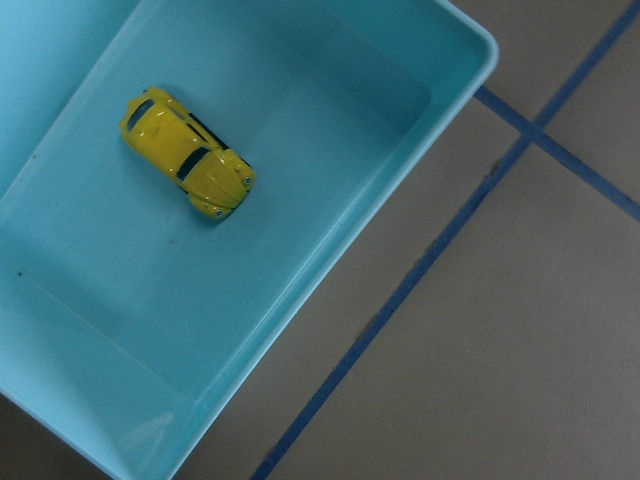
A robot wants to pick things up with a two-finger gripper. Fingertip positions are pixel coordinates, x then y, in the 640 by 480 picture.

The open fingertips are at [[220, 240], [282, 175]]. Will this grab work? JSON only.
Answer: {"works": false, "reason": "misses"}

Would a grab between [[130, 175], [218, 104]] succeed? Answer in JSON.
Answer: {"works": true}

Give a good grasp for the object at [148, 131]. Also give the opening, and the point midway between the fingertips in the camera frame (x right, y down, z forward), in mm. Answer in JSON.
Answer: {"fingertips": [[158, 184], [217, 115]], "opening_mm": 67, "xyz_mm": [-99, -65, 342]}

